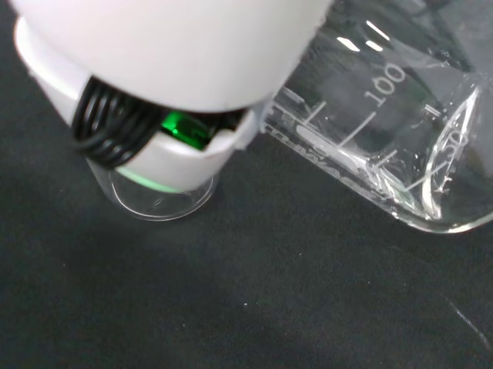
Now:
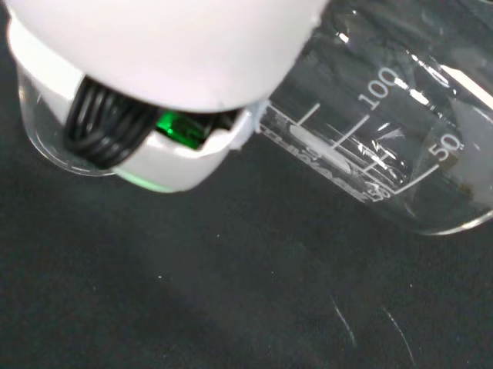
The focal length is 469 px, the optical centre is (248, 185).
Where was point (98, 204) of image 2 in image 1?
[175, 244]
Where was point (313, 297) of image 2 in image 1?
[424, 301]
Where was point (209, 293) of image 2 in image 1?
[300, 313]
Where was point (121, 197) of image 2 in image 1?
[195, 234]
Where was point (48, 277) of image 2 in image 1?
[140, 320]
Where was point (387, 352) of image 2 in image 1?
out of view
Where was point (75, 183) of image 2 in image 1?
[153, 230]
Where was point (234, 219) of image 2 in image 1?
[312, 234]
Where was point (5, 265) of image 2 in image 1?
[101, 315]
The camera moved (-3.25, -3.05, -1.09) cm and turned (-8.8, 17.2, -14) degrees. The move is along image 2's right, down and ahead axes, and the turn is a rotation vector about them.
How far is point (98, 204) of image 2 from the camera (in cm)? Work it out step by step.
Match in image 1: (175, 244)
Lens distortion: small
With the camera's turn undone = (175, 244) rotated by (8.8, -17.2, 14) degrees = (16, 134)
Shift in x = 16 − 98 = -82 px
Pixels from centre = 16 − 248 = -232 px
Depth = (focal length × move right − pixels from centre × move ahead) / shift = (469 × (-3.25) − (-232) × (-1.09)) / (-82) = (-1524.25 − 252.88) / (-82) = -1777.13 / (-82) = 21.7 cm
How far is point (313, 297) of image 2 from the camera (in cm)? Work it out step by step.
Match in image 1: (424, 301)
Lens distortion: small
With the camera's turn undone = (424, 301) rotated by (8.8, -17.2, 14) degrees = (252, 242)
Shift in x = 252 − 313 = -61 px
Pixels from centre = 252 − 248 = 4 px
Depth = (focal length × move right − pixels from centre × move ahead) / shift = (469 × (-3.25) − 4 × (-1.09)) / (-61) = (-1524.25 − (-4.36)) / (-61) = -1519.89 / (-61) = 24.9 cm
